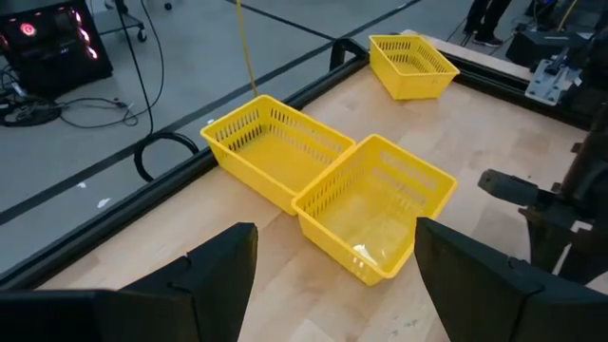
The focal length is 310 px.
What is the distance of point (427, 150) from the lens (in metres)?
0.45

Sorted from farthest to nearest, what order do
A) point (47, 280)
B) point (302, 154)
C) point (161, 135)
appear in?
point (161, 135), point (302, 154), point (47, 280)

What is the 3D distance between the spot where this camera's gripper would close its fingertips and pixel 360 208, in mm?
261

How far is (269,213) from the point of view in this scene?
0.35 metres

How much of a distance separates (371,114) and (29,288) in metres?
0.47

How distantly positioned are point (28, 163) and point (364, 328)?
6.166 feet

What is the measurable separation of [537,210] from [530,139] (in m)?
0.24

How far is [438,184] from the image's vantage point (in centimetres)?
34.1

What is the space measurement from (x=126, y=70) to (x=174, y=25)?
843 mm

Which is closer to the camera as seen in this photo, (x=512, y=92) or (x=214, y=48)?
(x=512, y=92)

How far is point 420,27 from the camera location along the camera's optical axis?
306.0cm

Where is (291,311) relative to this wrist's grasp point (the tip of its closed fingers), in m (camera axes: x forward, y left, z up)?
(0.169, 0.024, -0.105)

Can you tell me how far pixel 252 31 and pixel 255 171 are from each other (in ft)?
9.07

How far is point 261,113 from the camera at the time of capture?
422 millimetres

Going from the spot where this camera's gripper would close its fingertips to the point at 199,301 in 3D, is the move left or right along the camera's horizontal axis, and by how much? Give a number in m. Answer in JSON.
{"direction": "left", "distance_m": 0.032}

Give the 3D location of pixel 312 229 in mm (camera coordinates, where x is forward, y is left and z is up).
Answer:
(292, -5, -52)

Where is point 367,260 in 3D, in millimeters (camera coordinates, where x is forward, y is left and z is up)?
(257, -51, -73)

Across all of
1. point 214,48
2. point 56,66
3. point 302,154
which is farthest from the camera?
point 214,48

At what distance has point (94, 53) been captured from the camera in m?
1.99

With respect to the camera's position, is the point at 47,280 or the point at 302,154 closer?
the point at 47,280

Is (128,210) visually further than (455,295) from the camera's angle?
Yes

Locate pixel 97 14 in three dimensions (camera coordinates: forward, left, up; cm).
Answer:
(250.6, 172.1, 131.2)

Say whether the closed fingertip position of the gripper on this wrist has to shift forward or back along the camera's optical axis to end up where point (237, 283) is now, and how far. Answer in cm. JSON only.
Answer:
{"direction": "back", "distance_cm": 2.7}

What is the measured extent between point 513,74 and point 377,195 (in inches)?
18.68

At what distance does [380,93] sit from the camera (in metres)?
0.55

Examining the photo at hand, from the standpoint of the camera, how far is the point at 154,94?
6.482ft

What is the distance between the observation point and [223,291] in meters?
0.07
